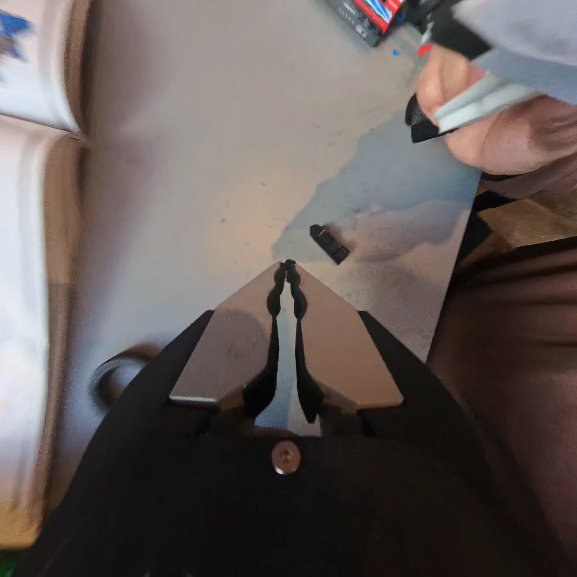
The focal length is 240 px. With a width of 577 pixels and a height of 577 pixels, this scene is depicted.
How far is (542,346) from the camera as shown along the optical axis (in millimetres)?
220

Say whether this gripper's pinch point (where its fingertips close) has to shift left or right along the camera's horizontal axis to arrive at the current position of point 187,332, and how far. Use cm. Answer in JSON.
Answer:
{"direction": "left", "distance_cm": 3.5}

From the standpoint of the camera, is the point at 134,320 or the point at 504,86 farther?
the point at 134,320

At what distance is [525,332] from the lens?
0.768 ft

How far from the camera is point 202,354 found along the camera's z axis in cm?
7.7

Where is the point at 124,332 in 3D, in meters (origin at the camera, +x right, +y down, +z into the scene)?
(-0.116, 0.031, 0.172)

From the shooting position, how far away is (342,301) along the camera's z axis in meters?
0.101

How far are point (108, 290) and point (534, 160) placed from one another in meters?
0.283

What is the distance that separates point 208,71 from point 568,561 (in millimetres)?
458

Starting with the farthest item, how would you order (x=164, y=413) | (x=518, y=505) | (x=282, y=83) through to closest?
(x=518, y=505) > (x=282, y=83) > (x=164, y=413)

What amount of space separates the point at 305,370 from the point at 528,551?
0.171 ft

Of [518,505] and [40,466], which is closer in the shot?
[40,466]

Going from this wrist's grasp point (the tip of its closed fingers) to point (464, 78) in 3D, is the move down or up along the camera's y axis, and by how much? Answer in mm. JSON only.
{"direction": "up", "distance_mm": 91}

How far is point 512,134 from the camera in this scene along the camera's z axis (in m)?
0.140

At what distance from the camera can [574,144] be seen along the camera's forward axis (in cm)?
12.2

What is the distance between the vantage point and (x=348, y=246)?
0.207 meters

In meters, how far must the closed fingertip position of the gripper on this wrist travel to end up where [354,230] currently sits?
0.087

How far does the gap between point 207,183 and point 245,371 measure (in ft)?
0.518

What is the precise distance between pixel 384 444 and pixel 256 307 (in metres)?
0.062

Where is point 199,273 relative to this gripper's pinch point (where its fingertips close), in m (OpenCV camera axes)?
(-0.067, 0.004, 0.030)

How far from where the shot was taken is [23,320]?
0.141 m

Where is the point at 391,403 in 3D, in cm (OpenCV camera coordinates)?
(2.7, 3.0, 6.4)

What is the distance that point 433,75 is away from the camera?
0.452ft

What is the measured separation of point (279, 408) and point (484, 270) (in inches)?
11.76

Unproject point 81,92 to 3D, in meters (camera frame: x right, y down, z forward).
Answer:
(-0.138, -0.132, 0.162)

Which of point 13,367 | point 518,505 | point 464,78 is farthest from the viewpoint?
point 518,505

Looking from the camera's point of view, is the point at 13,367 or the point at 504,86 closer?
the point at 504,86
